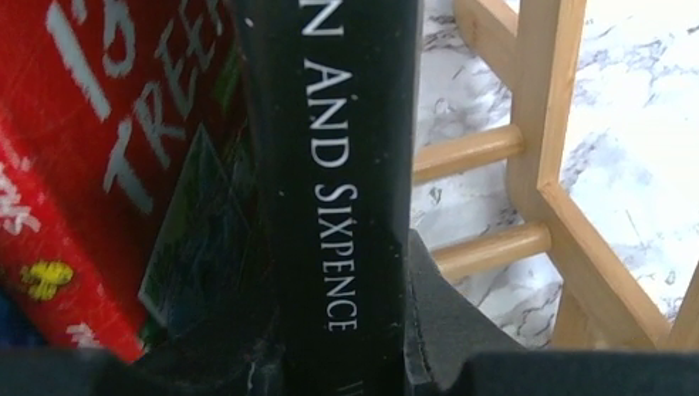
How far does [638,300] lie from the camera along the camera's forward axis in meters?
0.225

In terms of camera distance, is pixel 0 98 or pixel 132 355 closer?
pixel 0 98

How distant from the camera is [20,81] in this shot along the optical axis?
73mm

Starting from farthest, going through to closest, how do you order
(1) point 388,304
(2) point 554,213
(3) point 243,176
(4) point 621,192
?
(4) point 621,192
(2) point 554,213
(3) point 243,176
(1) point 388,304

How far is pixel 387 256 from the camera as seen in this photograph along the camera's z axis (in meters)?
0.063

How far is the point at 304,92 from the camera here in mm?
51

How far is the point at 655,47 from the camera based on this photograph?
12.99 inches

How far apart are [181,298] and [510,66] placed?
0.646 ft

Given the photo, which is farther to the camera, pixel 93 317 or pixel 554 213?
pixel 554 213

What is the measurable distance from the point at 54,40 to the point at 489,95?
10.48 inches

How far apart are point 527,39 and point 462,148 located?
5.6 cm

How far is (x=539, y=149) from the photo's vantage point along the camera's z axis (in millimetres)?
260

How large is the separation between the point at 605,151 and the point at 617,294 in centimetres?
11.9

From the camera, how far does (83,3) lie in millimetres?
83

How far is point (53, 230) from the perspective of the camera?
8.2 cm

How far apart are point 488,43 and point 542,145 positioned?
0.198ft

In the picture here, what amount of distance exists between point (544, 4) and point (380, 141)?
0.192 m

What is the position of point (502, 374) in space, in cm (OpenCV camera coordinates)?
(0.8, 1.0, 3.4)

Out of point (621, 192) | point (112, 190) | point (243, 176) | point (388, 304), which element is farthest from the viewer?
point (621, 192)

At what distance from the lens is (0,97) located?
2.78 inches

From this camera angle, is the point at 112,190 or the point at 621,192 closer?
the point at 112,190

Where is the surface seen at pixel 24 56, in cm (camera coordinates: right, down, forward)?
(-3.8, -1.7, 7.4)

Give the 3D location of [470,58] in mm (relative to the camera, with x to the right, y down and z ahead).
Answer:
(65, -74, 318)
